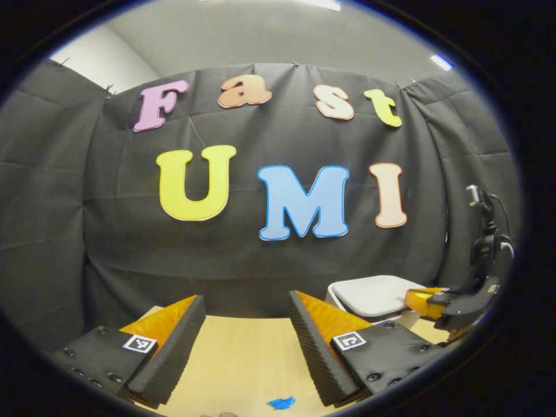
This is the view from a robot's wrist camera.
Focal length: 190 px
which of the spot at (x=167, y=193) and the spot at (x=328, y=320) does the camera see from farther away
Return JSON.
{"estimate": "spot at (x=167, y=193)"}

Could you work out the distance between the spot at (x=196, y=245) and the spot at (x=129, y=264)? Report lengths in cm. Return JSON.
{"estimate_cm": 38.4}

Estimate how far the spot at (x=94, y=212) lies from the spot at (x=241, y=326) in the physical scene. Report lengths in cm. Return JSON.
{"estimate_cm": 93.5}

